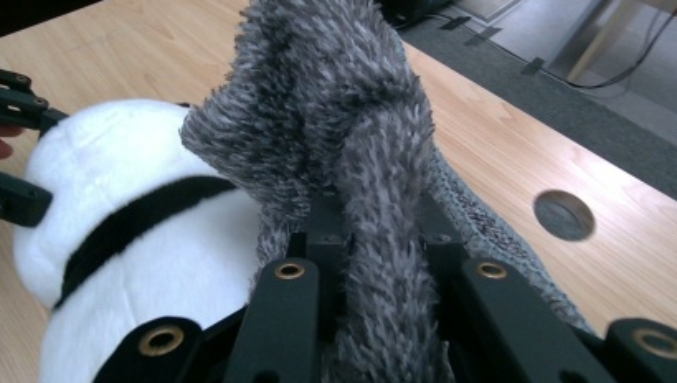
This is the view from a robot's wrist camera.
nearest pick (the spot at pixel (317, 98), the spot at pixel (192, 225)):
The spot at pixel (317, 98)
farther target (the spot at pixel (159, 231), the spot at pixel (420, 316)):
The spot at pixel (159, 231)
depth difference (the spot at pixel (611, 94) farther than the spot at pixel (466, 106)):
971 mm
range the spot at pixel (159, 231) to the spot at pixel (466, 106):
311 mm
